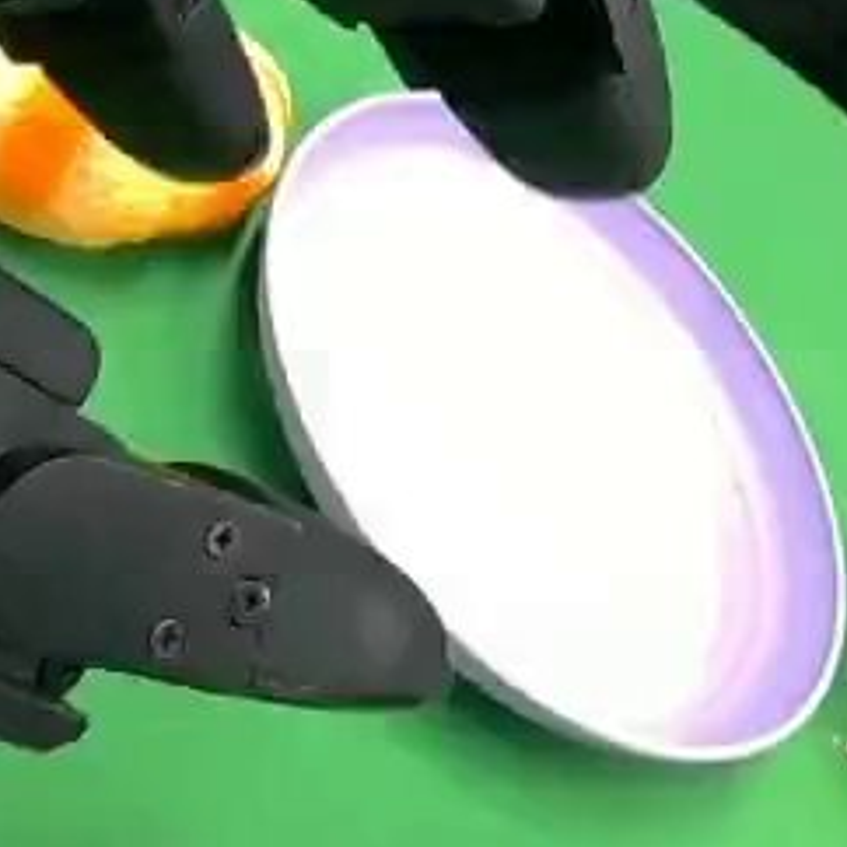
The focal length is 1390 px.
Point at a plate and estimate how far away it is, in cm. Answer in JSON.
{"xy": [530, 393], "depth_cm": 38.0}
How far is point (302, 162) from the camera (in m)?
0.346
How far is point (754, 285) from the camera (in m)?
0.501
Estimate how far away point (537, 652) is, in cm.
32.2
